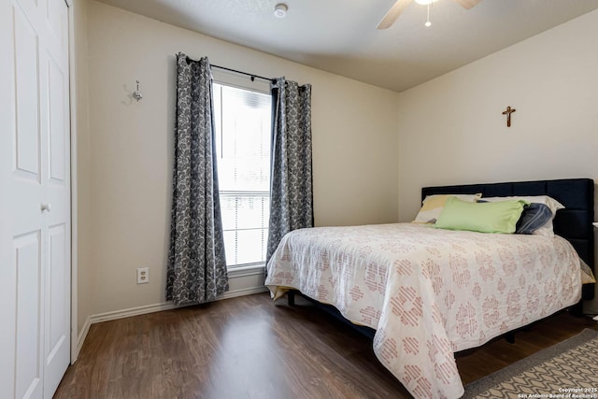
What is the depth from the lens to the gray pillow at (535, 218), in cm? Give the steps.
Edge pixels: (519, 218), (551, 218)
Real size parallel to the image plane ≈ 25.8 cm
Size in pixels = 551 − 519 = 32 px
Focal length ≈ 270 px
Distance = focal length × real size ÷ size in pixels = 270 × 25.8 ÷ 32 = 217.7 cm
